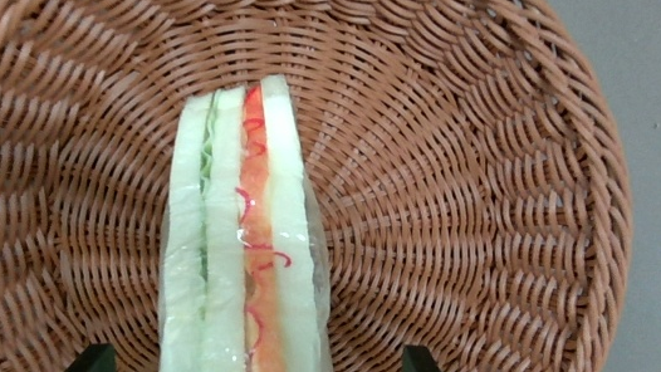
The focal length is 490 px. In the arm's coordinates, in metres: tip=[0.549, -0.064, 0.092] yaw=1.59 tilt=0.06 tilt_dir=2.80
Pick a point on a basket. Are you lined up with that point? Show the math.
Basket: at (459, 179)
Spot straight below the gripper: (262, 353)
Error right in the image ≈ 0.093 m
Error up in the image ≈ 0.052 m
Image right, in the arm's axes = (cos(yaw), sin(yaw)) = (cos(1.59), sin(1.59)) = (-0.019, 1.000)
Image up, in the arm's axes = (-sin(yaw), cos(yaw)) = (-1.000, -0.019)
Move = error right * image right + error up * image up = 0.093 * (-0.019, 1.000) + 0.052 * (-1.000, -0.019) = (-0.054, 0.092) m
Goal = tip + move = (0.549, -0.064) + (-0.054, 0.092) = (0.495, 0.028) m
Distance to move = sqrt((-0.054)^2 + 0.092^2) = 0.107 m
Lined up (within 0.02 m)? 0.107 >= 0.02, so no
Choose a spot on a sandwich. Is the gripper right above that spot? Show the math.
Sandwich: at (245, 279)
Spot straight below the gripper: (262, 353)
Error right in the image ≈ -0.004 m
Error up in the image ≈ 0.027 m
Image right, in the arm's axes = (cos(yaw), sin(yaw)) = (cos(1.59), sin(1.59)) = (-0.019, 1.000)
Image up, in the arm's axes = (-sin(yaw), cos(yaw)) = (-1.000, -0.019)
Move = error right * image right + error up * image up = -0.004 * (-0.019, 1.000) + 0.027 * (-1.000, -0.019) = (-0.027, -0.005) m
Goal = tip + move = (0.549, -0.064) + (-0.027, -0.005) = (0.522, -0.069) m
Distance to move = sqrt((-0.027)^2 + (-0.005)^2) = 0.027 m
Lined up (within 0.02 m)? 0.027 >= 0.02, so no
